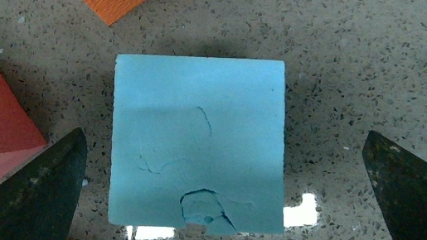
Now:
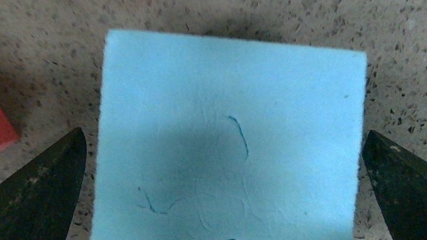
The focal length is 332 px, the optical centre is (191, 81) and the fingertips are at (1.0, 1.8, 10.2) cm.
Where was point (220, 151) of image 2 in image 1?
[192, 130]
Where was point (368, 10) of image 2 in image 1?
[311, 33]
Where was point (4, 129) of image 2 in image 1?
[35, 136]
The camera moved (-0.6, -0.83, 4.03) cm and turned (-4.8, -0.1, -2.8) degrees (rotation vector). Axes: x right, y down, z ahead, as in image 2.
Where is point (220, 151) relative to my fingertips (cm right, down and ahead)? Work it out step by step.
Match in image 1: (192, 130)
Lens distortion: small
Corrected for the turn = (192, 130) rotated by (4.8, 0.1, 2.8) degrees = (191, 102)
Shift in y = 102 - 151 = -49 px
Pixels from centre = 102 - 81 = 21 px
Depth = (focal length × move down - pixels from centre × move ahead) / shift = (332 × (-0.83) - 21 × 4.03) / (-49) = (-275.56 - 84.63) / (-49) = -360.19 / (-49) = 7.4 cm
Right of the camera = (x - centre x) × depth / focal length = (220 - 191) × 7.4 / 332 = 0.6 cm
Down from the camera = (y - centre y) × depth / focal length = (151 - 81) × 7.4 / 332 = 1.6 cm
From the fingertips = (right, down, depth) - fingertips = (0.6, 1.6, 7.4) - (1.0, 1.8, 10.2) = (-0.4, -0.2, -2.8) cm
Is that point where the fingertips would close? maybe
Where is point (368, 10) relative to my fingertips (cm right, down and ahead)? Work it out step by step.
Match in image 1: (311, 33)
Lens distortion: small
Corrected for the turn = (311, 33) rotated by (4.8, 0.1, 2.8) degrees = (316, 10)
Shift in x = 316 - 368 = -52 px
Pixels from centre = 316 - 191 = 125 px
Depth = (focal length × move right - pixels from centre × move ahead) / shift = (332 × (-0.6) - 125 × 4.03) / (-52) = (-199.2 - 503.75) / (-52) = -702.95 / (-52) = 13.5 cm
Right of the camera = (x - centre x) × depth / focal length = (368 - 191) × 13.5 / 332 = 7.2 cm
Down from the camera = (y - centre y) × depth / focal length = (10 - 81) × 13.5 / 332 = -2.9 cm
From the fingertips = (right, down, depth) - fingertips = (7.2, -2.9, 13.5) - (1.0, 1.8, 10.2) = (6.2, -4.7, 3.3) cm
Is that point where the fingertips would close? no
